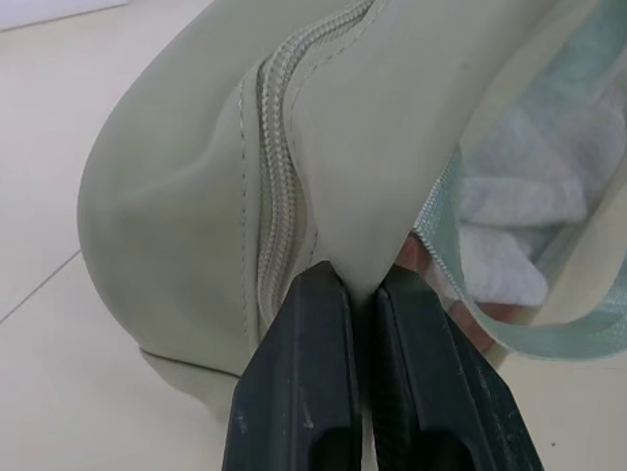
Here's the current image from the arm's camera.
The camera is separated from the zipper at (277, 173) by 10 cm.
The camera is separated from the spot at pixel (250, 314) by 12 cm.
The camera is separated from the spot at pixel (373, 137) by 9 cm.
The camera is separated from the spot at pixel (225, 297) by 12 cm.
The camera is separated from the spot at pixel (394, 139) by 9 cm.
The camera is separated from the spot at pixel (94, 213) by 11 cm.
